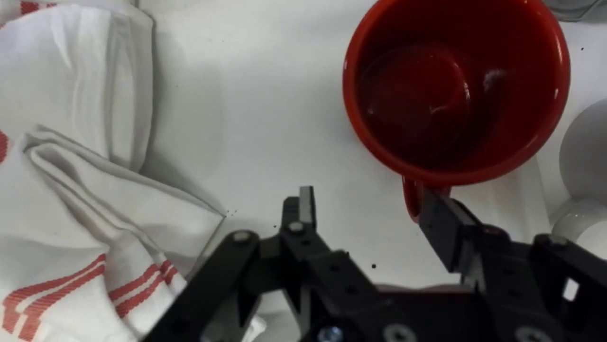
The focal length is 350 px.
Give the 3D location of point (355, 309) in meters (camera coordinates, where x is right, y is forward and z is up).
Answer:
(0.012, 0.081, -0.032)

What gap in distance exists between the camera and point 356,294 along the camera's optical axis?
8.7 cm

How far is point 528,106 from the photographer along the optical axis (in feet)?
0.499

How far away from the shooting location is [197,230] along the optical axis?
0.239 metres

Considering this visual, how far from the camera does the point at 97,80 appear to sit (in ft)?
0.667

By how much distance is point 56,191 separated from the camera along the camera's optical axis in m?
0.217

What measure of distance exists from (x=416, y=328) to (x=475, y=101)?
157mm

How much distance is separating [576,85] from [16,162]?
34.0 cm

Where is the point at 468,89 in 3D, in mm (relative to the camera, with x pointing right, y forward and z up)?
(94, 199, 47)

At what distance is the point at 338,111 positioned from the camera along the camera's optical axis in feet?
0.748

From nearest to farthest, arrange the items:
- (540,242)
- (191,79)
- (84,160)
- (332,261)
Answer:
(332,261), (540,242), (84,160), (191,79)

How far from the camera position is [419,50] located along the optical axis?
20.0 cm

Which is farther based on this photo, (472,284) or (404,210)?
(404,210)

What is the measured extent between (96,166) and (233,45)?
119 mm

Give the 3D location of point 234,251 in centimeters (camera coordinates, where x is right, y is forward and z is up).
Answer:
(-2.2, 10.9, -2.5)

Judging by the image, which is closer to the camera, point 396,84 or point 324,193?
point 396,84

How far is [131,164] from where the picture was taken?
23.6cm

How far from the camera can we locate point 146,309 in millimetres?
193

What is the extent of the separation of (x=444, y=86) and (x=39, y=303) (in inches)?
10.49

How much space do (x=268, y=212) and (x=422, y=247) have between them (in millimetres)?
105

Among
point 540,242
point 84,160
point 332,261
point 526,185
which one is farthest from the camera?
point 84,160

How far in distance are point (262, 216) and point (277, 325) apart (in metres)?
0.073

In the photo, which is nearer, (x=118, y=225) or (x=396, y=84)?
(x=396, y=84)
